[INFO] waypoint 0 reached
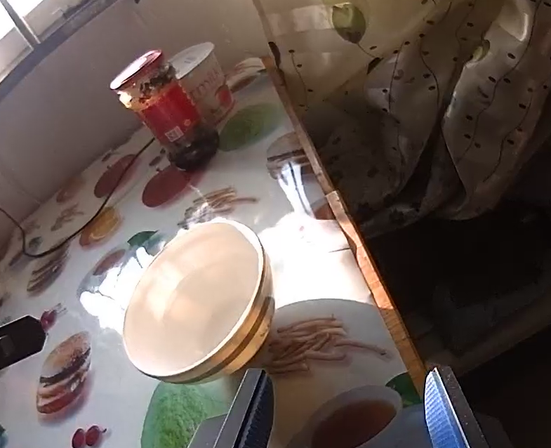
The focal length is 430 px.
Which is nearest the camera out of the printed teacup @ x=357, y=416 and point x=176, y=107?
the printed teacup @ x=357, y=416
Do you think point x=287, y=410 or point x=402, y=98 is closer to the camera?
point x=287, y=410
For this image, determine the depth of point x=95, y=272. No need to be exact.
about 46 centimetres
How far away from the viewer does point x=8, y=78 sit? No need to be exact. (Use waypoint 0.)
about 60 centimetres
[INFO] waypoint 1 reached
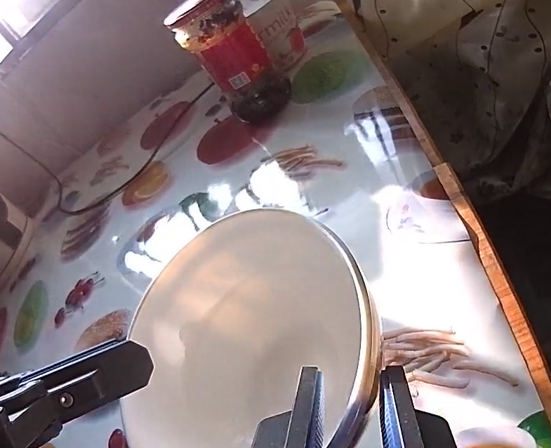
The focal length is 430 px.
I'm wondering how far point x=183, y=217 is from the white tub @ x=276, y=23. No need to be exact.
about 22 centimetres
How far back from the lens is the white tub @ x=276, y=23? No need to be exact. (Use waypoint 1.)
about 42 centimetres
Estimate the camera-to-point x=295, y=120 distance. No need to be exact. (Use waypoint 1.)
about 39 centimetres
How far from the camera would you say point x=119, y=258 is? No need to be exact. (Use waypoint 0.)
about 45 centimetres
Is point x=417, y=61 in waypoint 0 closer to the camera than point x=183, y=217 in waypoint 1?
nope
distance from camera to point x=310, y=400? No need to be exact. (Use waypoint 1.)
about 10 centimetres
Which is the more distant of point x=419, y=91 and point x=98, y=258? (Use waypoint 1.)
point x=419, y=91
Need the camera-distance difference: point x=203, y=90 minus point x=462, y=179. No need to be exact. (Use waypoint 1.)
about 8 centimetres
